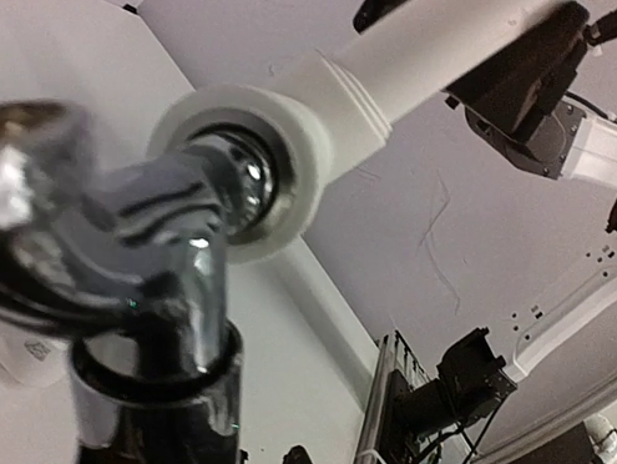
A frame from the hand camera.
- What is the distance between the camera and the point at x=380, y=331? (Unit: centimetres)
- 65.9cm.
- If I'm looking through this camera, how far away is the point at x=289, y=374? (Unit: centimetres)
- 37.0cm.
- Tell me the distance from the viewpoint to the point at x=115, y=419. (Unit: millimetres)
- 49mm.
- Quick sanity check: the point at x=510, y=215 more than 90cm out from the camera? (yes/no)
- No.
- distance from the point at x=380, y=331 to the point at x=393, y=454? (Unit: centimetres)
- 27.3cm.
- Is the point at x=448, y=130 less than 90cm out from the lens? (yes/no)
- Yes.
